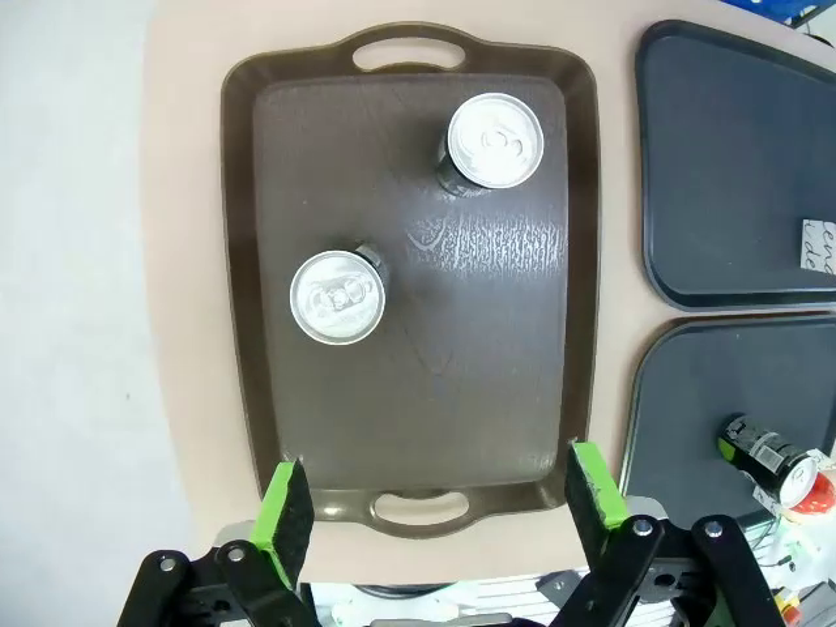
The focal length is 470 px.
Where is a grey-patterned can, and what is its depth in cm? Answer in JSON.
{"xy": [337, 295], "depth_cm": 25.2}
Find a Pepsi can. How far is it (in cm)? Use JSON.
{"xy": [495, 143], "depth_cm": 23.6}
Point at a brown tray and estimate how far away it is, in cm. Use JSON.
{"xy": [406, 393], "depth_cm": 39.1}
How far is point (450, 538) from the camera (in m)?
0.431
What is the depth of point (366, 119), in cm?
33.9
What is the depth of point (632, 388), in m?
0.398
